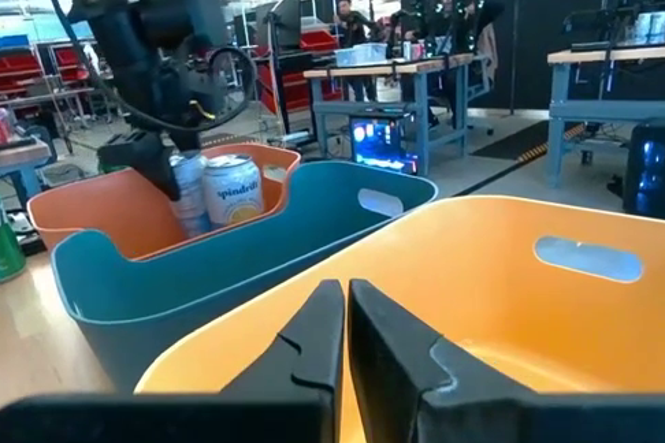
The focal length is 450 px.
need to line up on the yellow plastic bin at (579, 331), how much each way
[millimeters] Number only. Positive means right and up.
(153, -97)
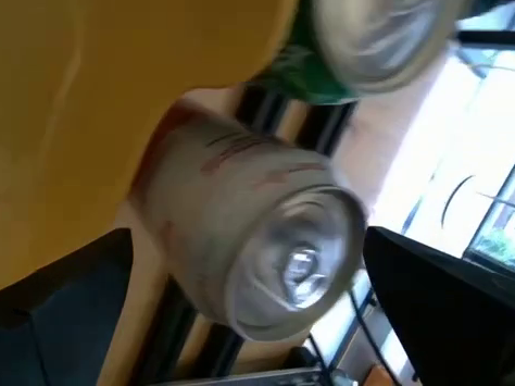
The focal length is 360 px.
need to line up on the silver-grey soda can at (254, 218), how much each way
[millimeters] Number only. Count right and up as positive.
(1, 10)
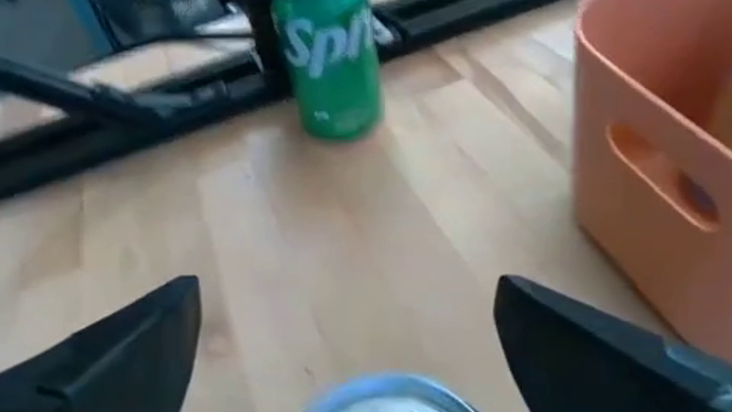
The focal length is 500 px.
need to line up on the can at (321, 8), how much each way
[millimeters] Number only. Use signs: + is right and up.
(-3, 70)
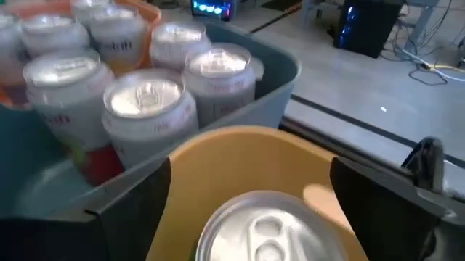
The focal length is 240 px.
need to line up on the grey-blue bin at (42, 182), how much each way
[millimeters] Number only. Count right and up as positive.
(-208, -80)
